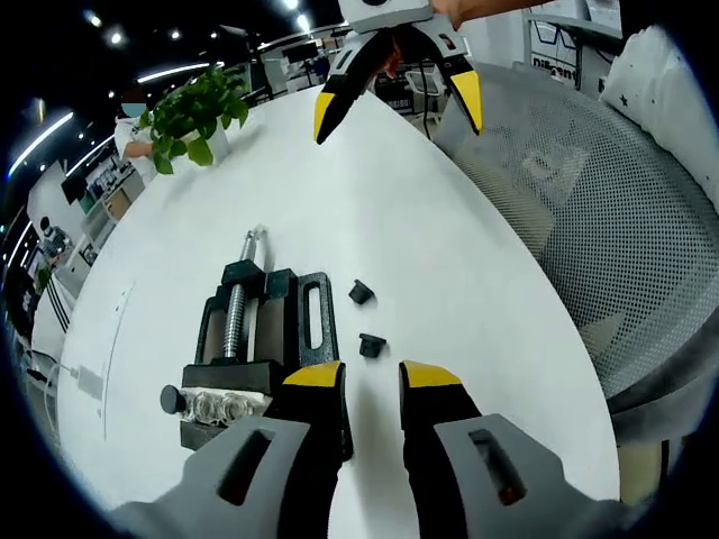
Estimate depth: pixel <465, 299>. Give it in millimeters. I'd say 173mm.
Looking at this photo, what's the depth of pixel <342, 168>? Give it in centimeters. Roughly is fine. It's about 34cm away.
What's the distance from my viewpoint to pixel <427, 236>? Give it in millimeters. 222mm from the camera.
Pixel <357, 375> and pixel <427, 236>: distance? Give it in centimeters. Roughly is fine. Approximately 14cm.
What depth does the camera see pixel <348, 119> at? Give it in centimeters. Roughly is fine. It's about 53cm away.
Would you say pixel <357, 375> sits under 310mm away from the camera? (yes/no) Yes
